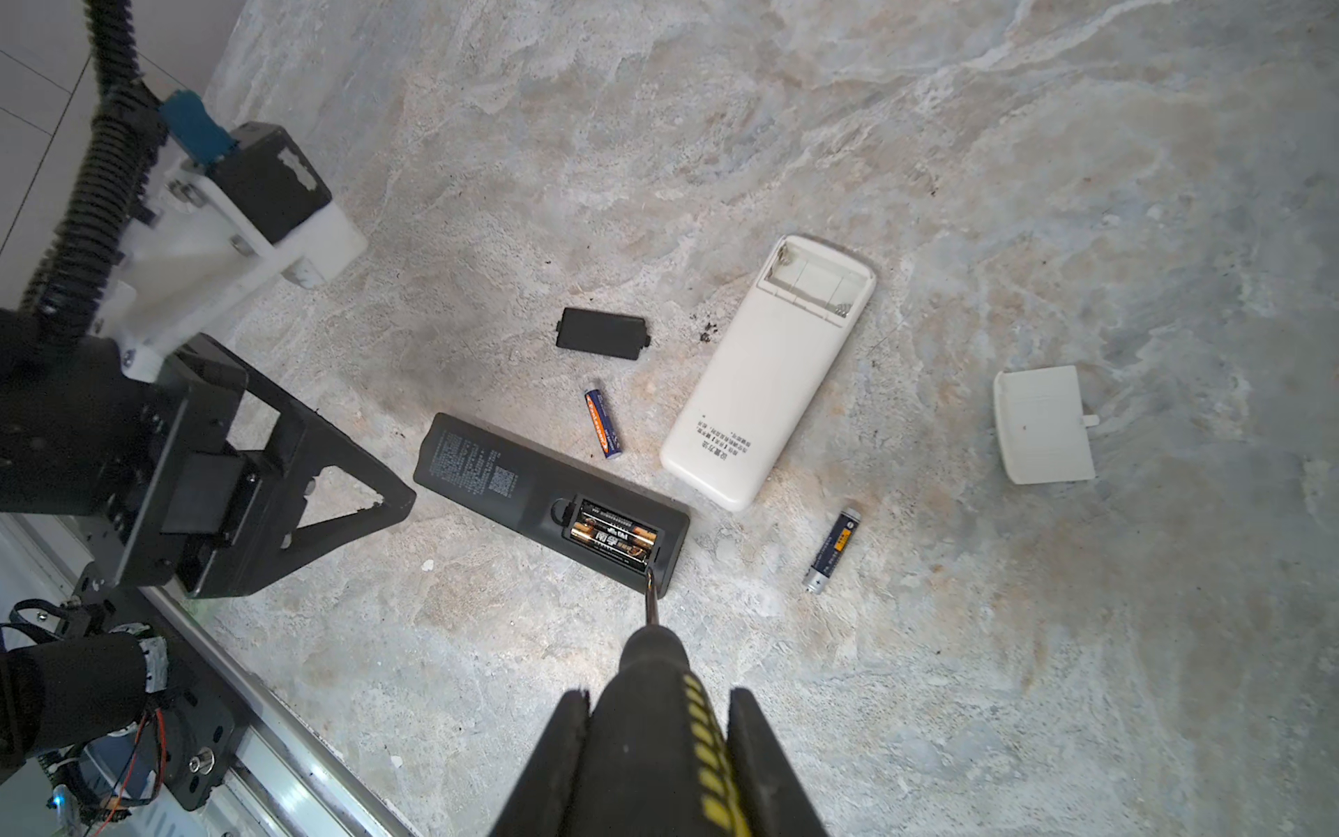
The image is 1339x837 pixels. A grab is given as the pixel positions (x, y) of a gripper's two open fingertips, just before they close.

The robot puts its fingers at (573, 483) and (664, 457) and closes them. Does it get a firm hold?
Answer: No

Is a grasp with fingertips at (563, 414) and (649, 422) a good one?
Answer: Yes

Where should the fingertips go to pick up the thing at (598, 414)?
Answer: [[583, 434], [630, 409]]

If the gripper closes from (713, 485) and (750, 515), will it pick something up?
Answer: No

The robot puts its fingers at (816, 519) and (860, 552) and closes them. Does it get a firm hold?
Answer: Yes

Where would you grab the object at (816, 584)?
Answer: [[800, 531], [861, 569]]

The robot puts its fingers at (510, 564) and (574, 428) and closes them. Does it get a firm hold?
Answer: Yes

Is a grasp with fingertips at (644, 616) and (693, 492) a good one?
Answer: No

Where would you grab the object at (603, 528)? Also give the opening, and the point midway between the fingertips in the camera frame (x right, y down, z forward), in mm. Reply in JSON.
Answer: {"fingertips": [[522, 553], [563, 439]], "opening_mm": 66, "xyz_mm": [-60, 25, 276]}

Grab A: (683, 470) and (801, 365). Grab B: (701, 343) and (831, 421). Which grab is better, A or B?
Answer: B

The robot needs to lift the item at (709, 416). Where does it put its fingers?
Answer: [[705, 342], [831, 411]]

